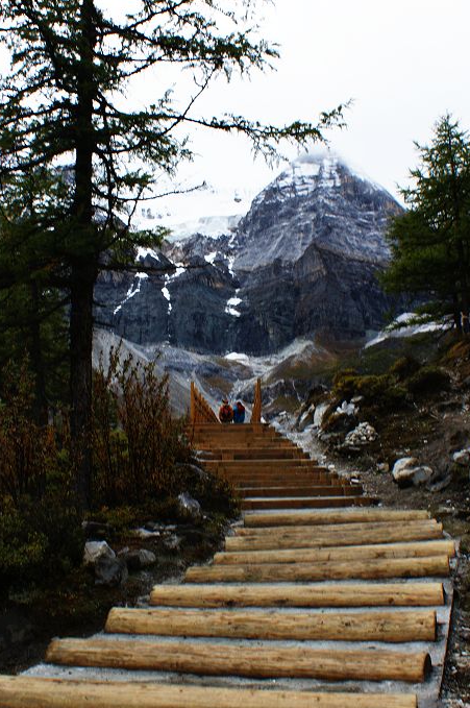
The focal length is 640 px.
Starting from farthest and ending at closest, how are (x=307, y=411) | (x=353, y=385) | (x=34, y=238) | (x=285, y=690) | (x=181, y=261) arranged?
1. (x=307, y=411)
2. (x=353, y=385)
3. (x=181, y=261)
4. (x=34, y=238)
5. (x=285, y=690)

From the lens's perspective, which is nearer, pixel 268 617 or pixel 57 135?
pixel 268 617

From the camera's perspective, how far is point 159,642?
4.75 metres

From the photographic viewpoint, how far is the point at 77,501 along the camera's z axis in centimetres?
705

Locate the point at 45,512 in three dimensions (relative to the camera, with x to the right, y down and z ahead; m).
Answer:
(-1.77, 1.47, 6.05)

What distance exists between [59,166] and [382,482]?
7432mm

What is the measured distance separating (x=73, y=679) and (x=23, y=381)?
359 centimetres

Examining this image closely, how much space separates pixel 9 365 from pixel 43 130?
3101mm

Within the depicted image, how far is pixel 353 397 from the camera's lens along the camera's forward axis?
631 inches

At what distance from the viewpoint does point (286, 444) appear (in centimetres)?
1452

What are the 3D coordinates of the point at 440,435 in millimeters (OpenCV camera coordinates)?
(3791, 1497, 11976)

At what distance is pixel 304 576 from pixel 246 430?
35.1ft

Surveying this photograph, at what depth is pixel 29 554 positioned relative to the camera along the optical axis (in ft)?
18.2

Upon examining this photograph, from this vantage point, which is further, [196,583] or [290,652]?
[196,583]

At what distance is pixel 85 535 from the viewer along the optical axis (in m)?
6.56

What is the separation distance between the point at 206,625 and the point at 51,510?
1953mm

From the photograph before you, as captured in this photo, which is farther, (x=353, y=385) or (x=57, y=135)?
(x=353, y=385)

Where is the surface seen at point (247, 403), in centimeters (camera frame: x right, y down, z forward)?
(132, 515, 6834)

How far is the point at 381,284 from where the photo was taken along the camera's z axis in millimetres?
22089

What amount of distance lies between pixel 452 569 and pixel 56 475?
4701mm

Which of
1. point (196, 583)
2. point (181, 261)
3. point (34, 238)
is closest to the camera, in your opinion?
point (196, 583)

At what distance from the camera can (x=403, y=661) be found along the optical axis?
405 cm

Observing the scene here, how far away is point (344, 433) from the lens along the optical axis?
15094 millimetres
